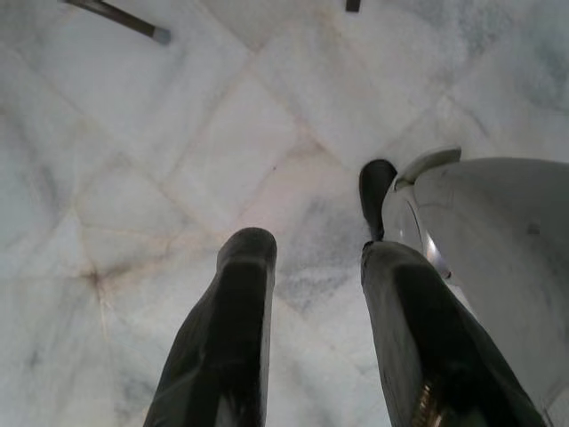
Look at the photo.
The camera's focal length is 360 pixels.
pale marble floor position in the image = (178, 134)
